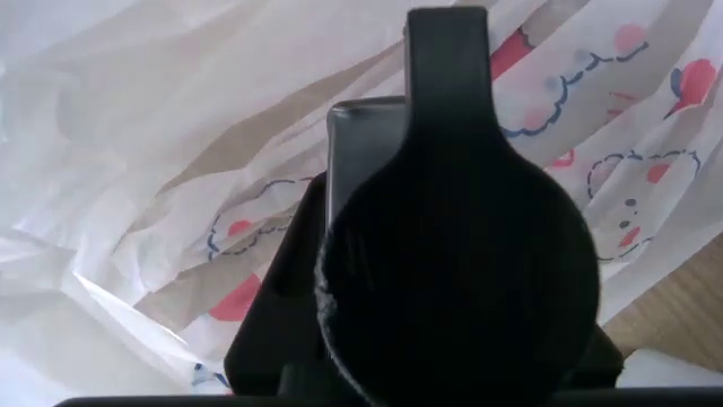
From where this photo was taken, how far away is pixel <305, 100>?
approx. 0.202 metres
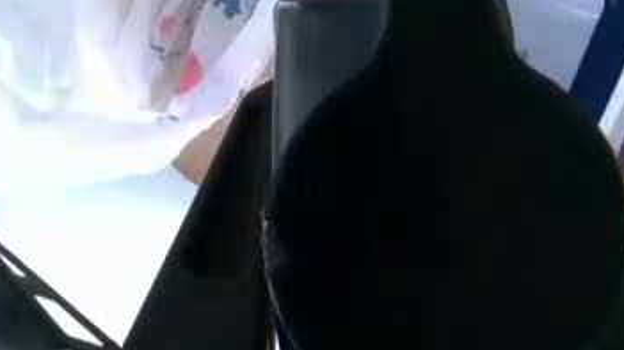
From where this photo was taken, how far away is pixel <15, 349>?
approx. 0.446 metres
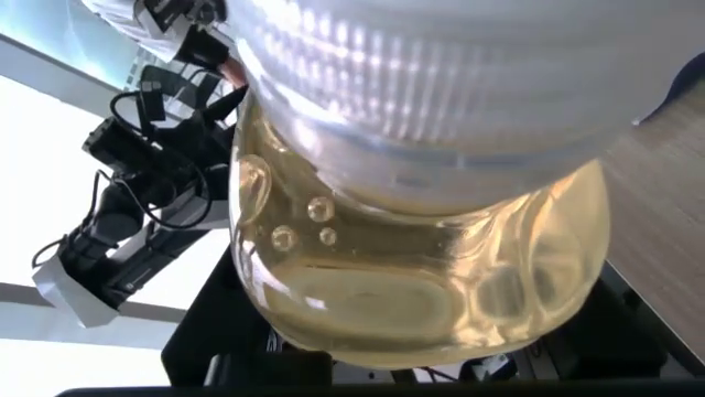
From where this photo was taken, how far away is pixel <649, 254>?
approx. 0.305 metres
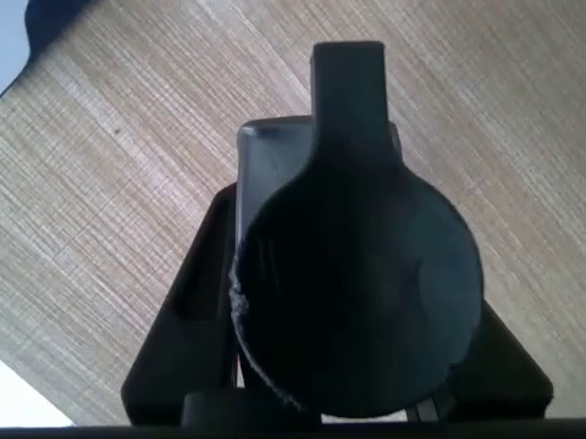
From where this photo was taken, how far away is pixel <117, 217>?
approx. 0.190 metres
